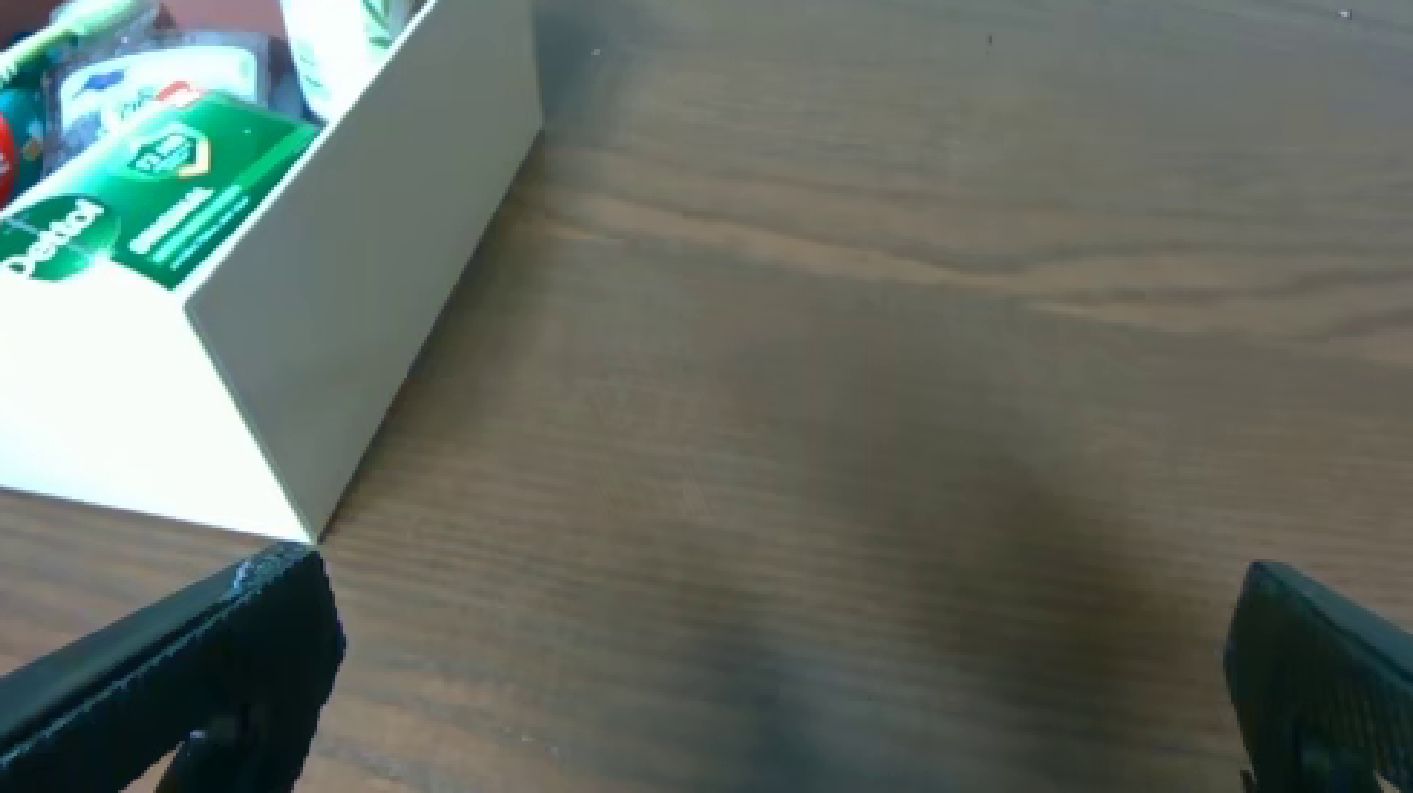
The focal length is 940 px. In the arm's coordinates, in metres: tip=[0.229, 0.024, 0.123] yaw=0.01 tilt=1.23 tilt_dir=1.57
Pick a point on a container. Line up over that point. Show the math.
Container: at (373, 237)
Spot straight below the gripper: below the image
Gap right in the image ≈ -0.102 m
Gap up in the image ≈ 0.143 m
Image right, in the arm's axes = (cos(yaw), sin(yaw)) = (cos(0.01), sin(0.01)) = (1.000, 0.010)
Image up, in the arm's axes = (-sin(yaw), cos(yaw)) = (-0.010, 1.000)
Move = gap right * image right + gap up * image up = -0.102 * (1.000, 0.010) + 0.143 * (-0.010, 1.000) = (-0.103, 0.142) m
New position = tip + move = (0.229, 0.024) + (-0.103, 0.142) = (0.126, 0.166) m
Length of the move = sqrt((-0.103)^2 + 0.142^2) = 0.175 m
Lined up before the move (within 0.02 m)? 0.175 >= 0.02, so no
